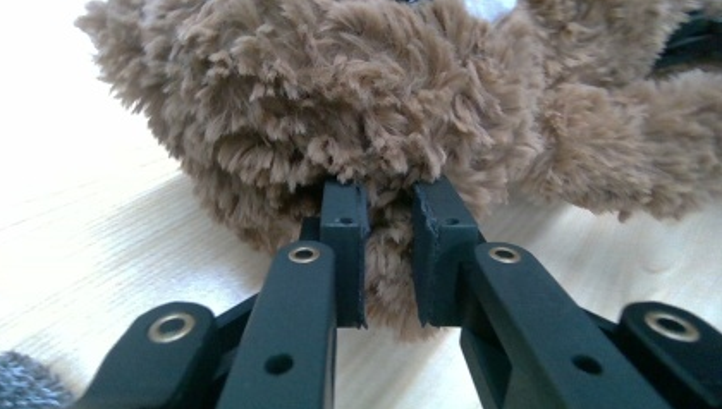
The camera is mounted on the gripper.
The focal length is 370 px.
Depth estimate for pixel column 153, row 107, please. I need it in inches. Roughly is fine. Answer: 4 in
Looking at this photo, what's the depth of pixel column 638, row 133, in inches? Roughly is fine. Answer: 6 in
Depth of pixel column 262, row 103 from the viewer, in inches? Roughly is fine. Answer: 4 in
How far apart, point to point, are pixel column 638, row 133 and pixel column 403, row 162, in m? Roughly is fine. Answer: 0.11 m
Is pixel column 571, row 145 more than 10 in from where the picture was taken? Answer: no
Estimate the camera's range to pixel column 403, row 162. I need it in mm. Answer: 99 mm
